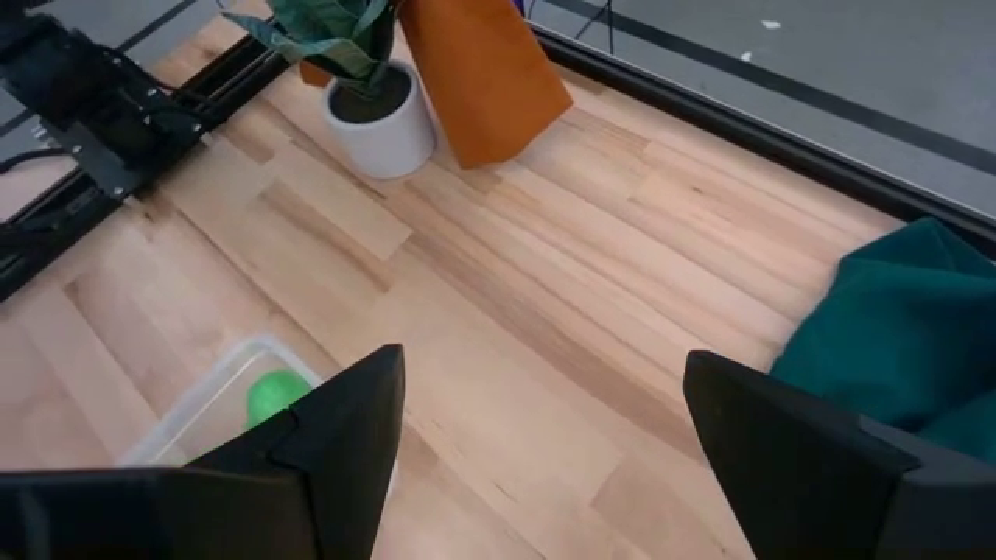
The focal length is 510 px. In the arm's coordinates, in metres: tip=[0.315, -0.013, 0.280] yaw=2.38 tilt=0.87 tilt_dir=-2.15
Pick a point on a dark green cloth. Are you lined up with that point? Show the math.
Dark green cloth: at (890, 350)
Where the gripper would land if it went straight down: (593, 498)
Gap right in the image ≈ 0.212 m
Gap up in the image ≈ 0.089 m
Image right, in the arm's axes = (cos(yaw), sin(yaw)) = (cos(2.38), sin(2.38)) = (-0.724, 0.690)
Image up, in the arm's axes = (-sin(yaw), cos(yaw)) = (-0.690, -0.724)
Move = gap right * image right + gap up * image up = 0.212 * (-0.724, 0.690) + 0.089 * (-0.690, -0.724) = (-0.215, 0.082) m
Goal = tip + move = (0.315, -0.013) + (-0.215, 0.082) = (0.100, 0.069) m
Length of the move = sqrt((-0.215)^2 + 0.082^2) = 0.230 m
Lined up (within 0.02 m)? 0.230 >= 0.02, so no
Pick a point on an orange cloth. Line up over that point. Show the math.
Orange cloth: at (495, 91)
Where the gripper would land if it went straight down: (593, 498)
Gap right in the image ≈ -0.053 m
Gap up in the image ≈ 0.327 m
Image right, in the arm's axes = (cos(yaw), sin(yaw)) = (cos(2.38), sin(2.38)) = (-0.724, 0.690)
Image up, in the arm's axes = (-sin(yaw), cos(yaw)) = (-0.690, -0.724)
Move = gap right * image right + gap up * image up = -0.053 * (-0.724, 0.690) + 0.327 * (-0.690, -0.724) = (-0.187, -0.273) m
Goal = tip + move = (0.315, -0.013) + (-0.187, -0.273) = (0.128, -0.286) m
Length of the move = sqrt((-0.187)^2 + (-0.273)^2) = 0.331 m
Lined up before the move (within 0.02 m)? 0.331 >= 0.02, so no
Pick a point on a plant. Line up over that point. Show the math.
Plant: at (350, 25)
Where the gripper would land if it went straight down: (593, 498)
Gap right in the image ≈ -0.151 m
Gap up in the image ≈ 0.330 m
Image right, in the arm's axes = (cos(yaw), sin(yaw)) = (cos(2.38), sin(2.38)) = (-0.724, 0.690)
Image up, in the arm's axes = (-sin(yaw), cos(yaw)) = (-0.690, -0.724)
Move = gap right * image right + gap up * image up = -0.151 * (-0.724, 0.690) + 0.330 * (-0.690, -0.724) = (-0.118, -0.343) m
Goal = tip + move = (0.315, -0.013) + (-0.118, -0.343) = (0.197, -0.356) m
Length of the move = sqrt((-0.118)^2 + (-0.343)^2) = 0.363 m
Lined up before the move (within 0.02 m)? 0.363 >= 0.02, so no
